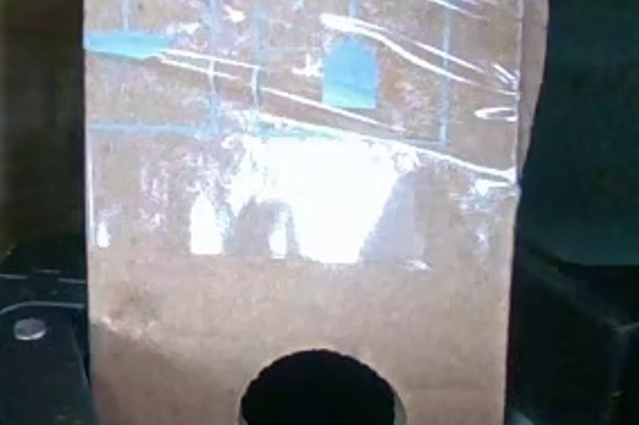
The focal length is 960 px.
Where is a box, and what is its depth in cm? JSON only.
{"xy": [311, 82], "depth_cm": 11.6}
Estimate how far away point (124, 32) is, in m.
0.120
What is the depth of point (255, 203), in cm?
12.0
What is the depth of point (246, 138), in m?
0.119
